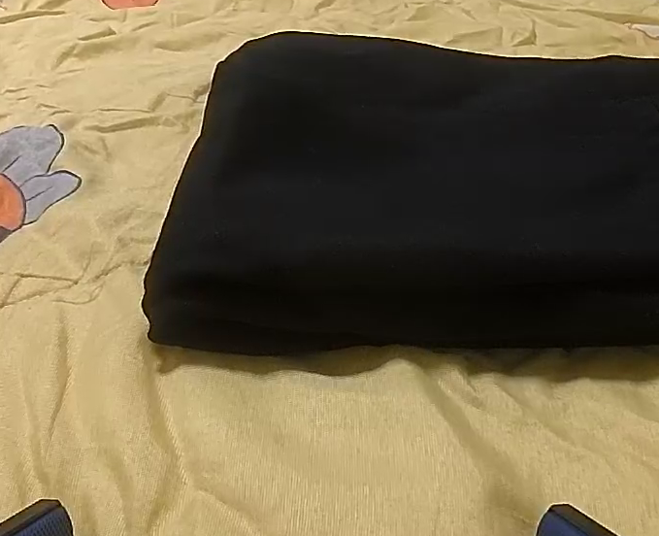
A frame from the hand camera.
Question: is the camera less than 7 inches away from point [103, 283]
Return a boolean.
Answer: false

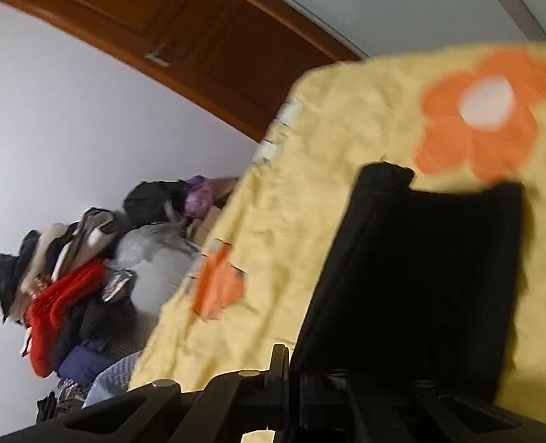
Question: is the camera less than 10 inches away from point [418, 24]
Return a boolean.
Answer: false

